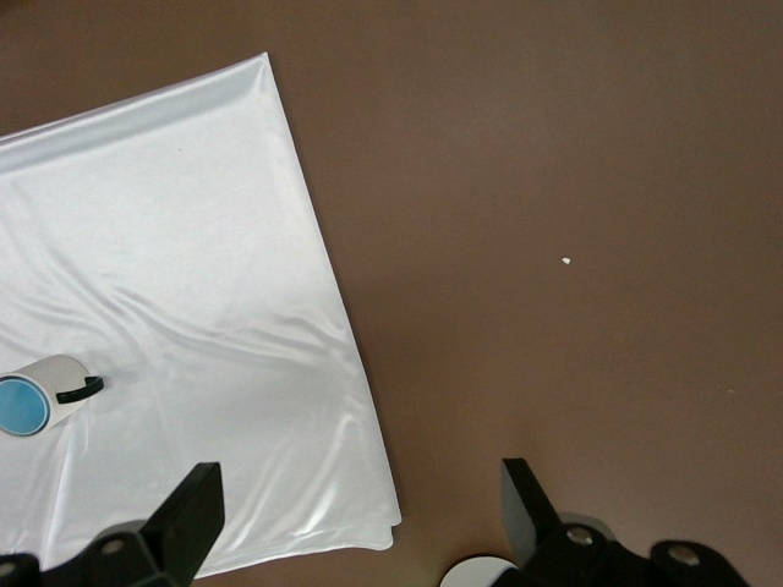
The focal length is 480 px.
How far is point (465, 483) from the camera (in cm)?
69.3
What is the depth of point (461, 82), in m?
0.584
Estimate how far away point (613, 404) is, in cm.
65.7
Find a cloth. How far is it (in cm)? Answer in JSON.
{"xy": [164, 262], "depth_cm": 64.8}
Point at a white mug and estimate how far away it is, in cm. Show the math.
Pixel: (47, 390)
Endpoints: (36, 362), (57, 421)
Size in pixels = √((57 − 36)² + (421 − 362)²) = 63 px
Physical size ≈ 8.5 cm
Depth = focal length × physical size / size in pixels = 480 × 8.5 / 63 = 64.8 cm
